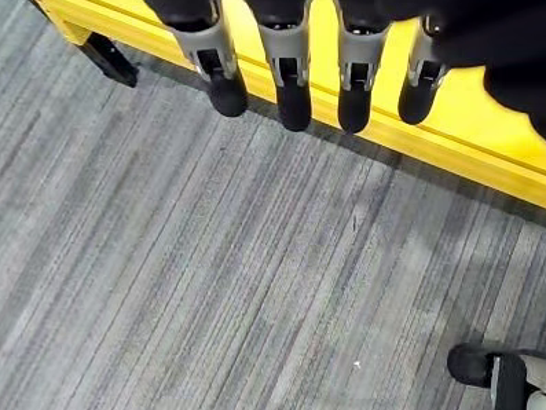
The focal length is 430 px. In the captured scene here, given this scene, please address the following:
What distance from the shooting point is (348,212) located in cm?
61.7

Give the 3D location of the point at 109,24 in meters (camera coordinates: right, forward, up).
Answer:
(-0.190, 0.561, 0.214)

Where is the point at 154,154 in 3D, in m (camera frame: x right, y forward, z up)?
(-0.178, 0.708, 0.076)

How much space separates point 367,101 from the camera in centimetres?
17.1

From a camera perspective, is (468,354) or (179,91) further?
(179,91)

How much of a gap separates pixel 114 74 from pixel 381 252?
0.507 meters

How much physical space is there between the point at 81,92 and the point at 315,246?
0.462m

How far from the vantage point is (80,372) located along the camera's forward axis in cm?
64.9

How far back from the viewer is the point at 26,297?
695 millimetres

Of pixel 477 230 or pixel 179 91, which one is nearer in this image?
pixel 477 230

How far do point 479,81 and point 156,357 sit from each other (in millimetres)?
548

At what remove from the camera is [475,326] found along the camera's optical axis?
0.542m

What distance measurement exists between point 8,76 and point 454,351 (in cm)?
83.4

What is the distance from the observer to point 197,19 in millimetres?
105

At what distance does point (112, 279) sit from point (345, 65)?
0.608 meters

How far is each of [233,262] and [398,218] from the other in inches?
9.80

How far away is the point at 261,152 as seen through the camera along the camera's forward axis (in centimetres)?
66.8

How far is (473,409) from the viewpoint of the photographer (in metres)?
0.522

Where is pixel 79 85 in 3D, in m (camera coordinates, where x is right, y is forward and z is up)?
(-0.309, 0.771, 0.191)

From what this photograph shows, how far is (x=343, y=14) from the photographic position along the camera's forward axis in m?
0.111
